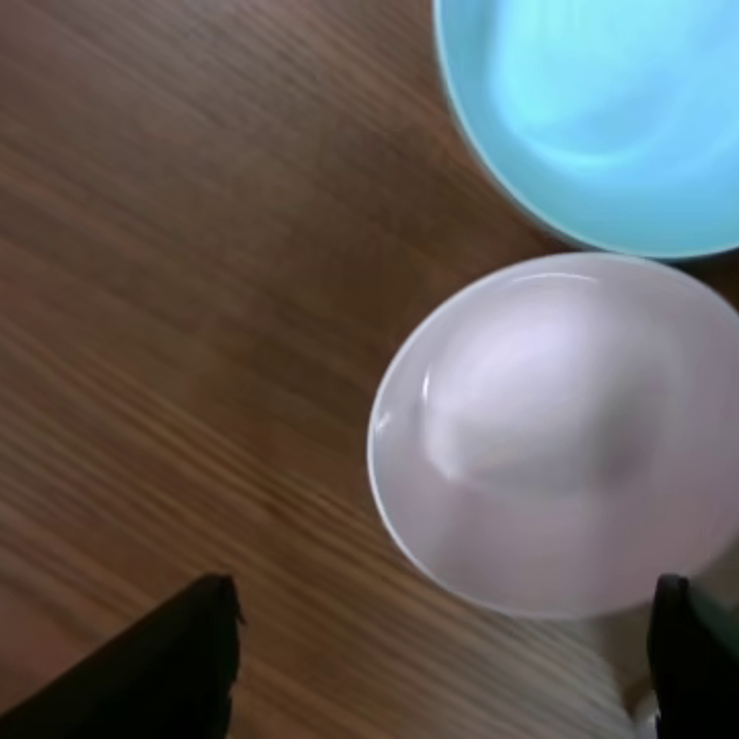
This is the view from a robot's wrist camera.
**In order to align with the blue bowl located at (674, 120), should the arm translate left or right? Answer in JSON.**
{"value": "right"}

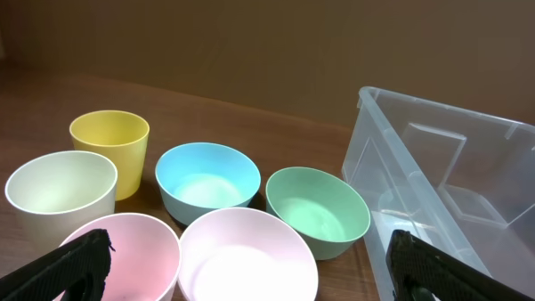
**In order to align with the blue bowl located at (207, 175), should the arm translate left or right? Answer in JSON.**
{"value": "left"}

